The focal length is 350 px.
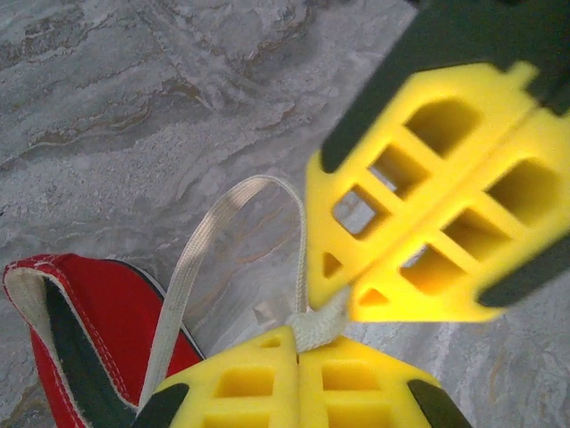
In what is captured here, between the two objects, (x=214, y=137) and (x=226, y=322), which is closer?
(x=226, y=322)

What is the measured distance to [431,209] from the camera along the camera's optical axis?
6.8 cm

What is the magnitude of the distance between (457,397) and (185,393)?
0.205 metres

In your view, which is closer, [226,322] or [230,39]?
[226,322]

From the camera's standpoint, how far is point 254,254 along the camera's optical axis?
0.233 m

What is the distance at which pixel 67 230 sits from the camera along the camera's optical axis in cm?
23.0

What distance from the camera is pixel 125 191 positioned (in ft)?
0.798

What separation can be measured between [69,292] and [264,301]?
108 mm

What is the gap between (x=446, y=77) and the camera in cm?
6.1

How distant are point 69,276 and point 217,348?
93 mm

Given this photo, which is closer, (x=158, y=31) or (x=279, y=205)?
(x=279, y=205)

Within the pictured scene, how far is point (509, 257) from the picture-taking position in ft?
0.215

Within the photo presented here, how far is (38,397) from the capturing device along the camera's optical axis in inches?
7.59

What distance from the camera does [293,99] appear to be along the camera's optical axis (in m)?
0.284

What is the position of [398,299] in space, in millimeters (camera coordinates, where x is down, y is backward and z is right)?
(19, -76, 25)

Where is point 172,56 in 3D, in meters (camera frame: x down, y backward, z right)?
(-0.132, -0.293, -0.094)

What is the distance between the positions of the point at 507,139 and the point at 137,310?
0.173 metres

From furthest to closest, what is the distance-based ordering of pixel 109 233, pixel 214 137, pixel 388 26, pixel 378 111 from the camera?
1. pixel 388 26
2. pixel 214 137
3. pixel 109 233
4. pixel 378 111

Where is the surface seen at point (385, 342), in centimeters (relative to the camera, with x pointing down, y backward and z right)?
(8.0, -21.6, 6.3)

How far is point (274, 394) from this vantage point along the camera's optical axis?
61 mm

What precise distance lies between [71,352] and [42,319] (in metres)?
0.019

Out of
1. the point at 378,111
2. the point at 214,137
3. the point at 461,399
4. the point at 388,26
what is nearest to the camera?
the point at 378,111

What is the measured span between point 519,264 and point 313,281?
0.137 ft
